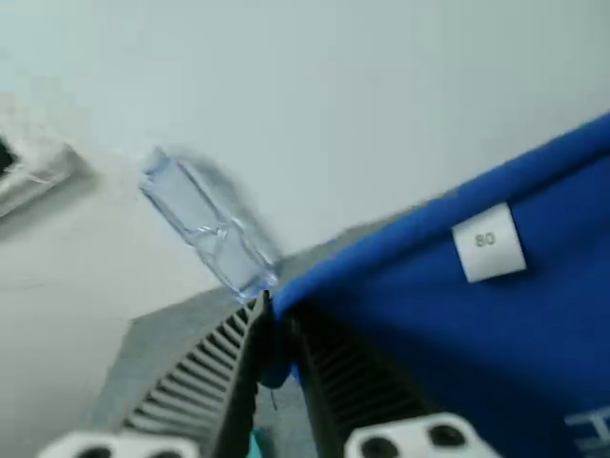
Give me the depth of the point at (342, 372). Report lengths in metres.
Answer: About 0.096 metres from the camera.
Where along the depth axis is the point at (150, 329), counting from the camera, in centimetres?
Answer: I'd estimate 64.5 centimetres.
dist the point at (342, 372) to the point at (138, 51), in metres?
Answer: About 0.469 metres apart.
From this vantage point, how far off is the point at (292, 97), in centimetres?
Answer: It's 48.3 centimetres away.
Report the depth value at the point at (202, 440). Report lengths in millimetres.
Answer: Roughly 76 millimetres from the viewpoint.
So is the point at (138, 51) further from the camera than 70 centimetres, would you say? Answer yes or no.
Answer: no
